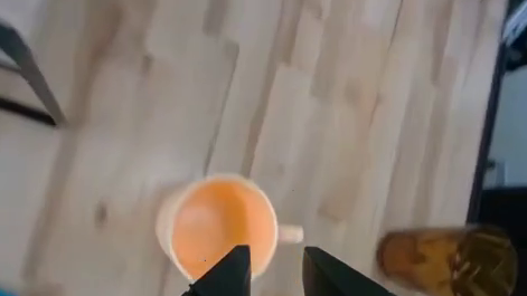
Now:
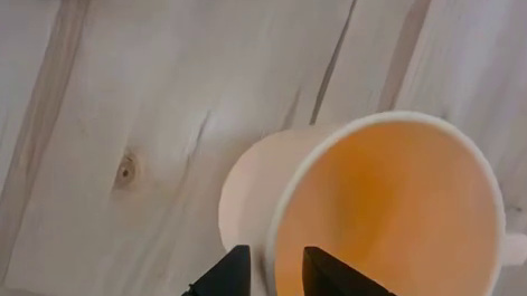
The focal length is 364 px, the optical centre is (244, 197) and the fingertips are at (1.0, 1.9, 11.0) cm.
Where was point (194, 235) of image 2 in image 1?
[142, 246]
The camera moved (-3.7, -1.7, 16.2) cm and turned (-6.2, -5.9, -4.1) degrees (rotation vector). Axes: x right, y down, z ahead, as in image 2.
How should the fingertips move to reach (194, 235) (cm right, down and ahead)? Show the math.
In image 1: (142, 246)
Lens distortion: small
Corrected for the turn = (142, 246) rotated by (6.2, 5.9, 4.1) degrees = (180, 200)
Shift in y = 200 - 235 = -35 px
Pixels from centre = 200 - 197 = 3 px
Depth = (focal length * move down - pixels from centre * move ahead) / shift = (364 * (-1.7) - 3 * 16.2) / (-35) = (-618.8 - 48.6) / (-35) = -667.4 / (-35) = 19.1 cm
Right of the camera = (x - centre x) * depth / focal length = (194 - 244) * 19.1 / 364 = -2.6 cm
Down from the camera = (y - centre y) * depth / focal length = (235 - 197) * 19.1 / 364 = 2.0 cm
From the fingertips = (right, down, depth) - fingertips = (-2.6, 2.0, 19.1) - (1.0, 1.9, 11.0) = (-3.6, 0.1, 8.1) cm
Between the fingers? no
